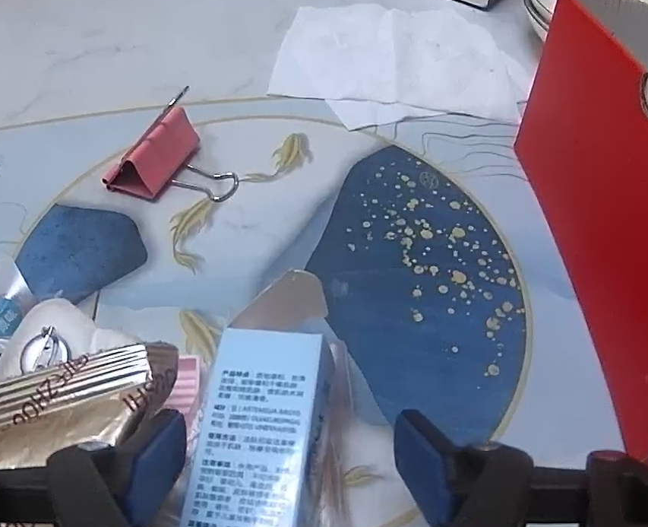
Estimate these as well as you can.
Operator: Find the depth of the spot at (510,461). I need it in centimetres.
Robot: 8.7 cm
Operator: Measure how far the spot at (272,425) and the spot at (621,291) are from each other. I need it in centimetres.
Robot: 15.8 cm
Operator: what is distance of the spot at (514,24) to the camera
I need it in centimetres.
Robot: 45.0 cm
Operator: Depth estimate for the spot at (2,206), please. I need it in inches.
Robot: 10.9 in
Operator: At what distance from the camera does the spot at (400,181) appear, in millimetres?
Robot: 301 mm
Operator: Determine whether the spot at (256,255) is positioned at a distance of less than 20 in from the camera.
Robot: yes
